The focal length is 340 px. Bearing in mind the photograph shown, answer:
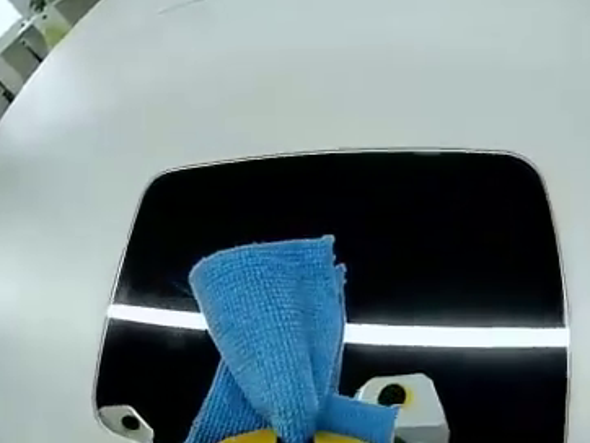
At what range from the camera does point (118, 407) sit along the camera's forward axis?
14.2 cm

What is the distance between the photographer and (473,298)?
0.13 m

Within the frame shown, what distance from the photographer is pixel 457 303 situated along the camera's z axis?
12.7 cm

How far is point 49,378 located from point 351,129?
0.807 feet

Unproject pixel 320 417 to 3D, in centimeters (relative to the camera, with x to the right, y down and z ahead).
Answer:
(0.9, 6.2, 9.7)

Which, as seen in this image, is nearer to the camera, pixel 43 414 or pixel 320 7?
pixel 43 414

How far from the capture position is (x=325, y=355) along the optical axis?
0.11m

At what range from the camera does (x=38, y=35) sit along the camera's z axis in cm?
302.5

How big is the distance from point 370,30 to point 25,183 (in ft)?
1.19

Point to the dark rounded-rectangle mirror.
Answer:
[452,243]

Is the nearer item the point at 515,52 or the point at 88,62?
the point at 515,52

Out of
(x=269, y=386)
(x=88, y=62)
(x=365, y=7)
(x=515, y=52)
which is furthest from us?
(x=88, y=62)

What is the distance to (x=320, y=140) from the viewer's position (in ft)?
0.62

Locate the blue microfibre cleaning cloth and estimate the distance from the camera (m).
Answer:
(272, 339), 0.101 m

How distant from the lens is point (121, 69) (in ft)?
1.07

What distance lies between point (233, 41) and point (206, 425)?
29.4 centimetres

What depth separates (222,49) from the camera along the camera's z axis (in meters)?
0.27

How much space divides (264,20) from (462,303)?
0.29 m

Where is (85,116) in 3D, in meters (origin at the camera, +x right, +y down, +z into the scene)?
(-0.212, -0.119, 0.298)
